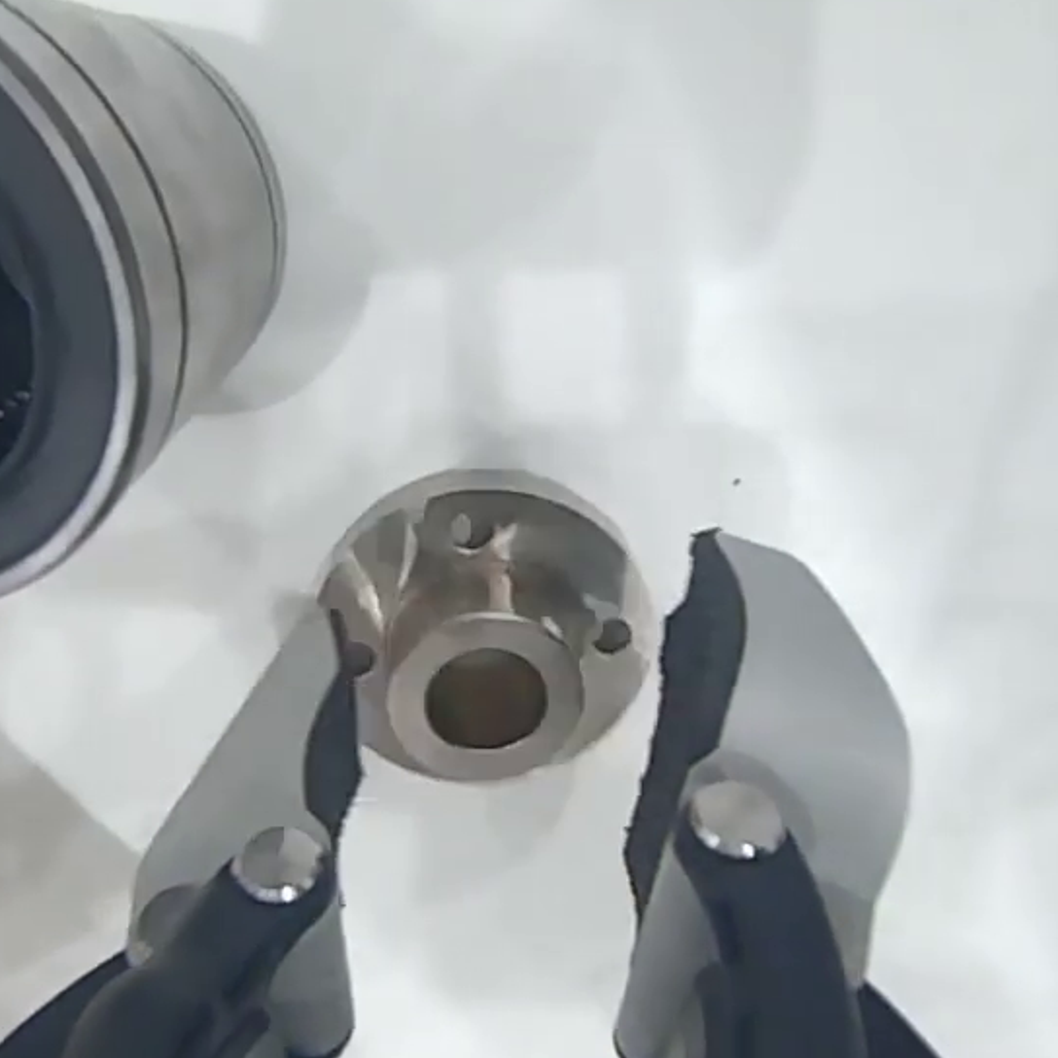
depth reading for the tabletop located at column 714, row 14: 0.115 meters
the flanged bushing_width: 0.038 meters
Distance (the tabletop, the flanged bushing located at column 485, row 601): 0.081 meters
